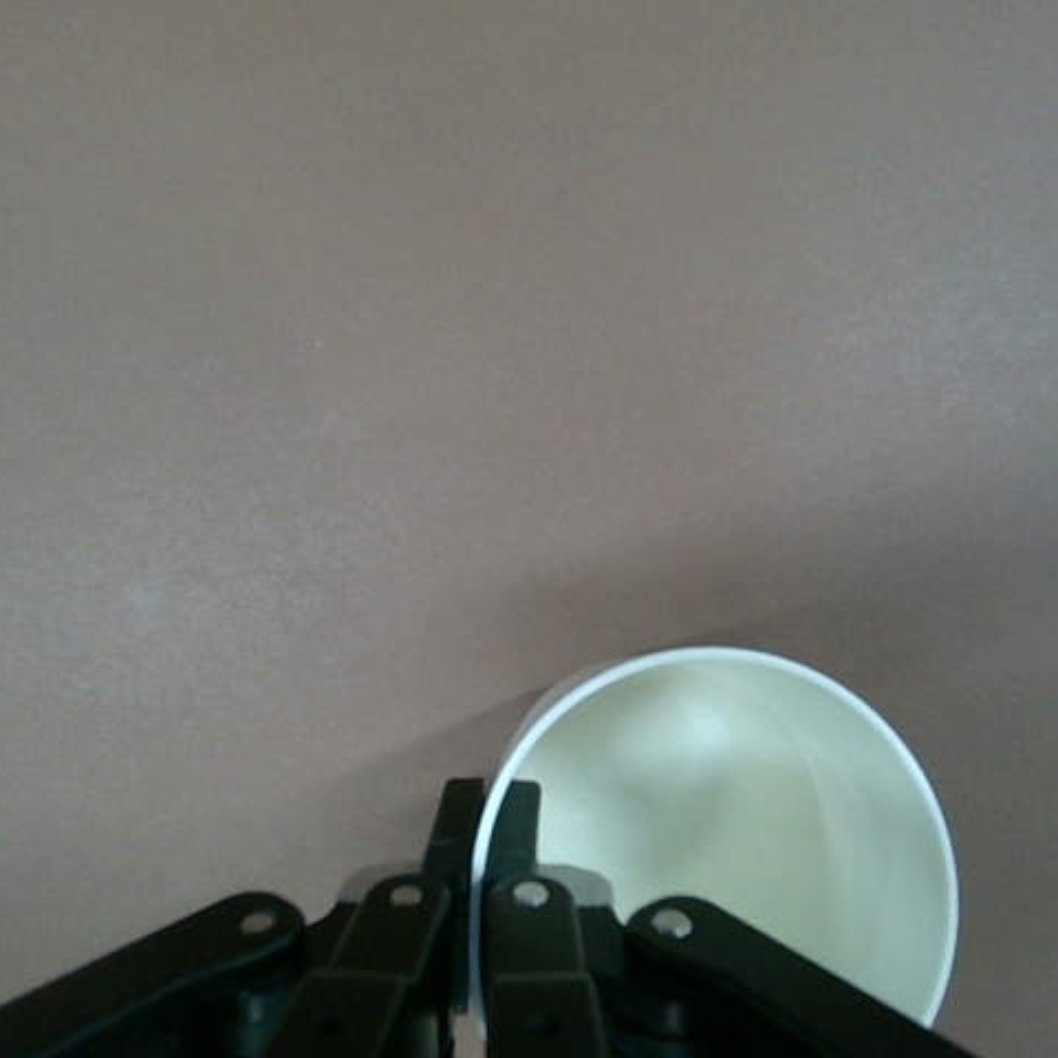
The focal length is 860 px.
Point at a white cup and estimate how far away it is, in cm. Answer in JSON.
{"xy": [724, 776], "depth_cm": 20.2}
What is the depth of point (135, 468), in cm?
22.5
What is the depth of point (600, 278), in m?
0.230
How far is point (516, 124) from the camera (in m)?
0.232
